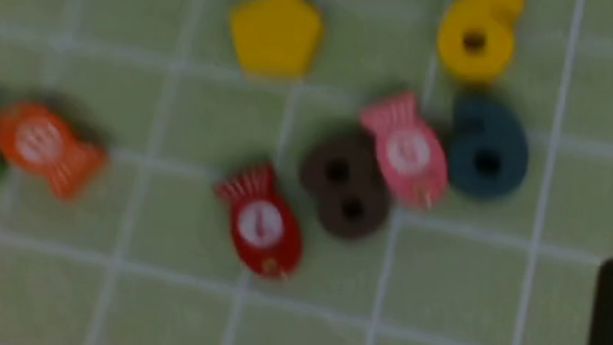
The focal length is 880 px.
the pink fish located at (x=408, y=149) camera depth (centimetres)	34.1
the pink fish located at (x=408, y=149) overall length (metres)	0.044
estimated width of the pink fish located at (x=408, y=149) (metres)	0.025
